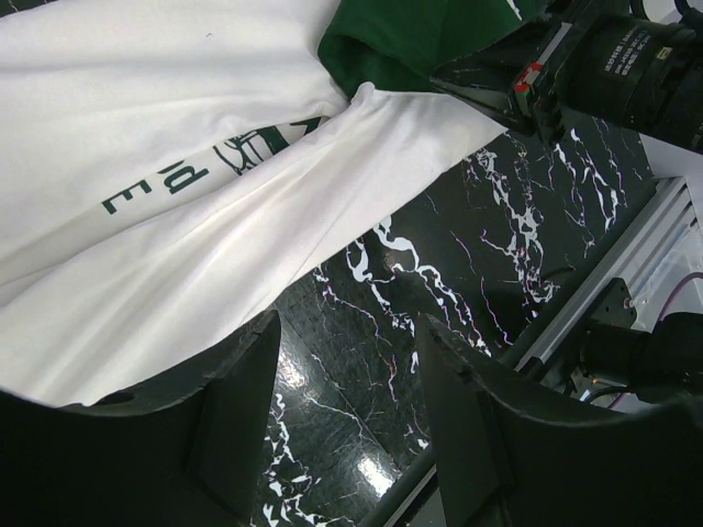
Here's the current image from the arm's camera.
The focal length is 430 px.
Seen in the photo, is the white cloth at [123, 88] positioned left or right of the green sleeve at [387, 43]? left
Will moving the gripper forward by 400 millimetres overshoot the white cloth at [123, 88] at the fingertips? (yes/no) Yes.
